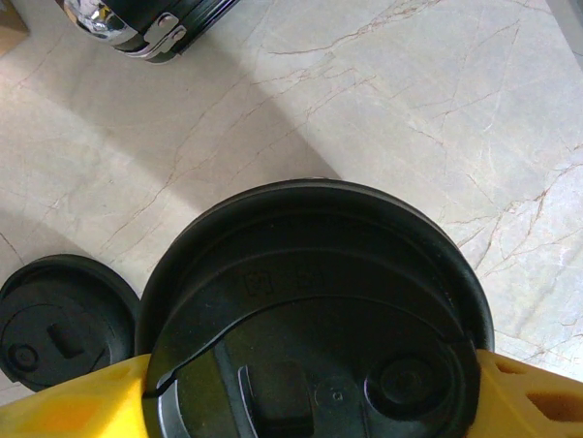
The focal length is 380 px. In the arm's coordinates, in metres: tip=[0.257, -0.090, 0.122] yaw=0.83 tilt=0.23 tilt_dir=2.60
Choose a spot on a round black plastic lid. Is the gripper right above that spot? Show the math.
Round black plastic lid: pixel (68, 309)
Spot straight below the gripper: (311, 377)
Gap right in the picture ≈ -0.131 m
Gap up in the picture ≈ -0.027 m (as if seen from straight overhead; perspective puts the point's pixel above the landing spot)
Picture right, in the arm's axes = (cos(yaw), sin(yaw)) = (cos(0.83), sin(0.83)) = (0.675, 0.738)
Picture up, in the arm's axes = (-sin(yaw), cos(yaw)) = (-0.738, 0.675)
Move = gap right × picture right + gap up × picture up = -0.131 × (0.675, 0.738) + (-0.027) × (-0.738, 0.675) = (-0.068, -0.115) m
New position = tip + move = (0.257, -0.090) + (-0.068, -0.115) = (0.189, -0.205) m
Length of the move = √((-0.068)² + (-0.115)²) = 0.134 m
Lined up (within 0.02 m)? 0.134 ≥ 0.02, so no
